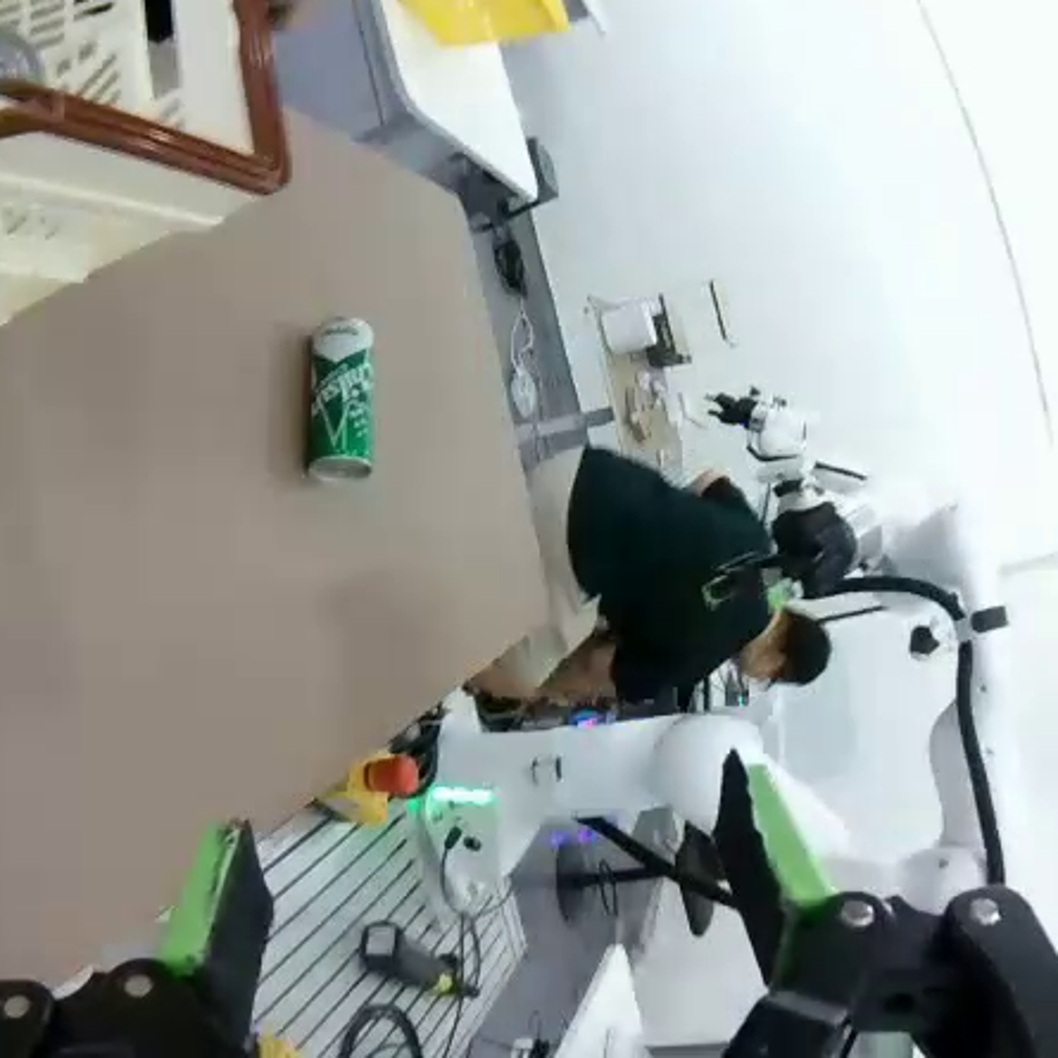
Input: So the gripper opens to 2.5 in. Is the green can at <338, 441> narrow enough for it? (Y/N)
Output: Y
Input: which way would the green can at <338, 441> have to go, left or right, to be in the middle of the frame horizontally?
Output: right
